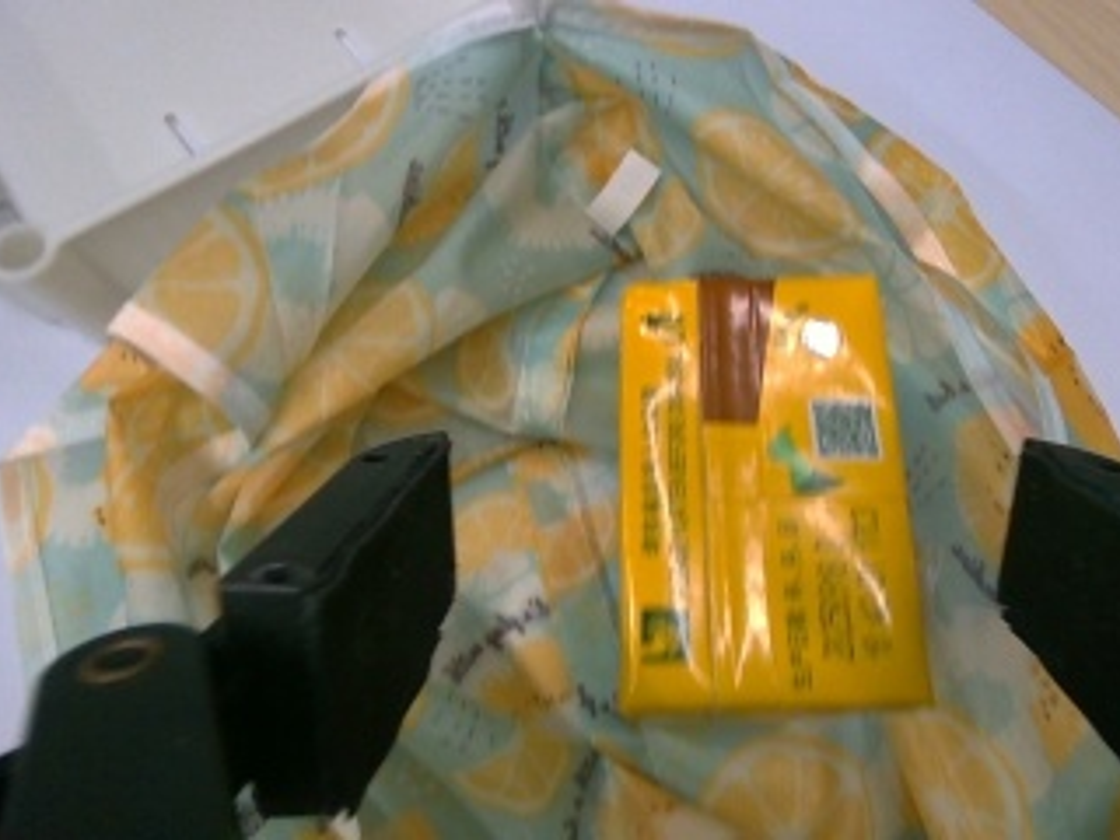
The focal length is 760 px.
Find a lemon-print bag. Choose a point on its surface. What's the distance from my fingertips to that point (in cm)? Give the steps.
Where the fingertips would meet: at (713, 464), depth ≈ 11.2 cm
Lemon-print bag: at (379, 306), depth ≈ 17.7 cm
Ahead = object depth - fingertip depth = 17.7 - 11.2 = 6.5 cm
Right of the fingertips ≈ -7.2 cm
Down from the fingertips ≈ -3.3 cm
Total distance = √(ahead² + right² + down²) = √(6.5² + (-7.2)² + (-3.3)²) = 10.2 cm
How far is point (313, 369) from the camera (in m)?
0.17
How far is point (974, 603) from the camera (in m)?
0.18
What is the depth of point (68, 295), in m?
0.20
